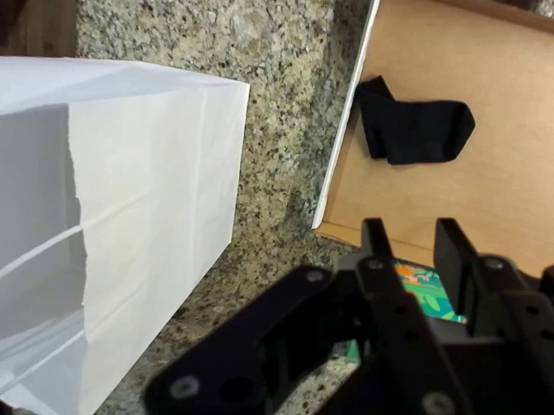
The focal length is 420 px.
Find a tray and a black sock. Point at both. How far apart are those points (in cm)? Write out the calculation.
Tray: pixel (524, 173), depth ≈ 56.5 cm
Black sock: pixel (420, 132), depth ≈ 55.0 cm
Gap in the image plane ≈ 15.0 cm
Depth gap = 56.5 − 55.0 = 1.5 cm
Straight-line distance = √(gap in the image plane² + depth gap²) = √(15.0² + 1.5²) = 15.1 cm
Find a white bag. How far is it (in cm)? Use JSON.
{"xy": [155, 190], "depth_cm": 33.9}
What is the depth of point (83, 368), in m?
0.290
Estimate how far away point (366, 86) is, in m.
0.539
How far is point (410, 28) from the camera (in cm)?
52.1
